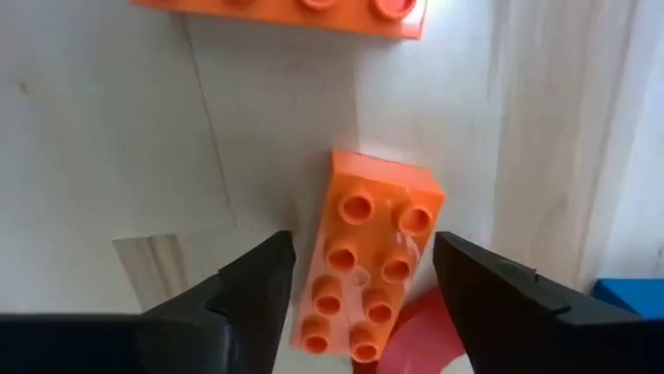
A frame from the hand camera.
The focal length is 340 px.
the studded orange plastic block located at (x=390, y=19) depth: 73 mm
offset from gripper axis to the studded orange plastic block located at (x=390, y=19): 1 mm to the right, 65 mm up
